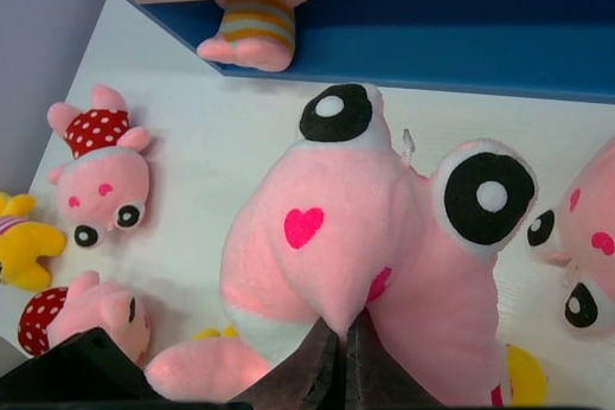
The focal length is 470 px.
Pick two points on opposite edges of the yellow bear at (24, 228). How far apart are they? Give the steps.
True size ≈ 13.7 cm
Edges: (24, 194), (24, 289)
Apparent size = 289 - 194 = 95 px
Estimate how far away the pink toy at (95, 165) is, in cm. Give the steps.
True size ≈ 12.0 cm
Edges: (55, 184), (149, 142)
Apparent size = √((149 - 55)² + (184 - 142)²) = 103 px
Depth = focal length × true size / apparent size = 470 × 12.0 / 103 = 54.8 cm
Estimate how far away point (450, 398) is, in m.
0.160
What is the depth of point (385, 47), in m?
0.452
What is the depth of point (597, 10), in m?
0.359
